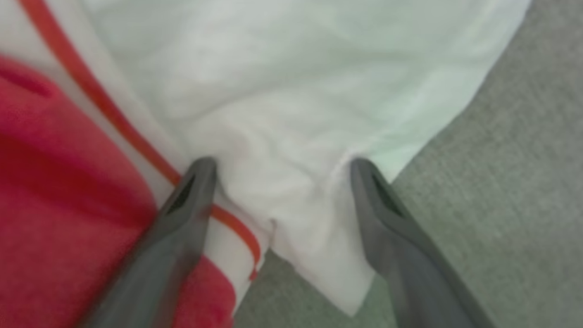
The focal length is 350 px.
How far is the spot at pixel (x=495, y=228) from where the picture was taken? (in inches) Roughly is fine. Depth: 4 in.
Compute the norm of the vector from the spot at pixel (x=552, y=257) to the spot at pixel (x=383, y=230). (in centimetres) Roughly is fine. roughly 7 cm
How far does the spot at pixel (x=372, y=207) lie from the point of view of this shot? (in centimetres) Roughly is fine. 8 cm, roughly.
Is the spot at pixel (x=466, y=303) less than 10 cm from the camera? Yes.
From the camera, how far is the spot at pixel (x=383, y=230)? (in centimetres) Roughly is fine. Depth: 8 cm.
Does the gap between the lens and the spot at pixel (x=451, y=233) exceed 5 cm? Yes.
